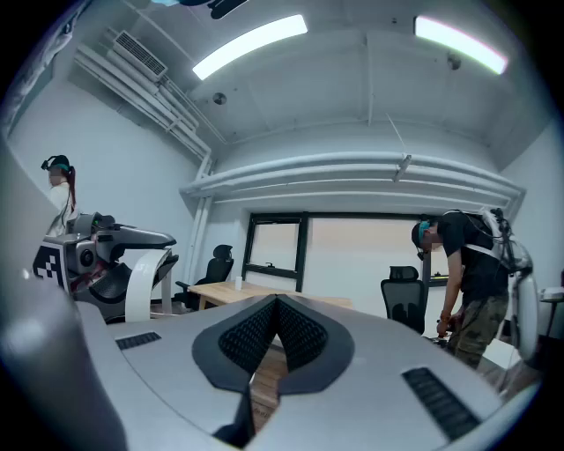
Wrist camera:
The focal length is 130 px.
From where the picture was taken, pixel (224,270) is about 148 centimeters away.
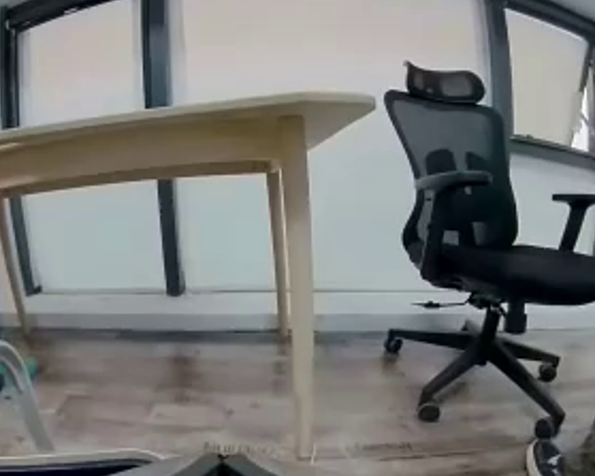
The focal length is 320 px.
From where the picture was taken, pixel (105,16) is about 127 centimeters away.
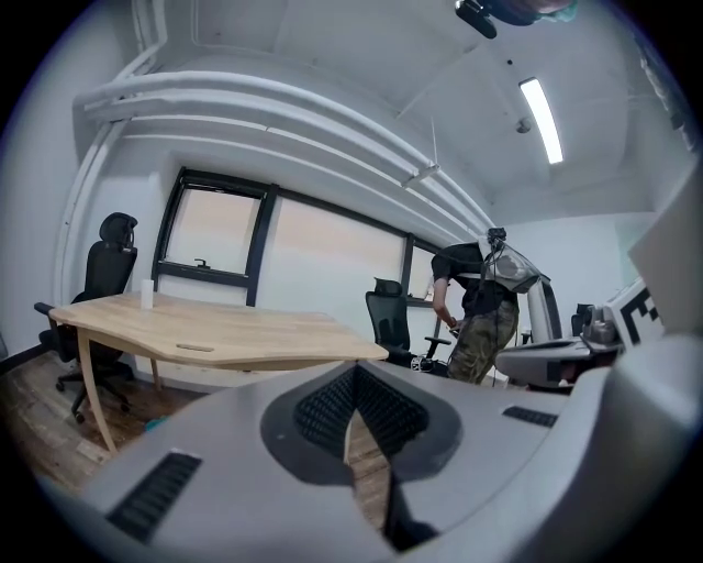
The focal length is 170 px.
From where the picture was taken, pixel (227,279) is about 114 centimeters away.
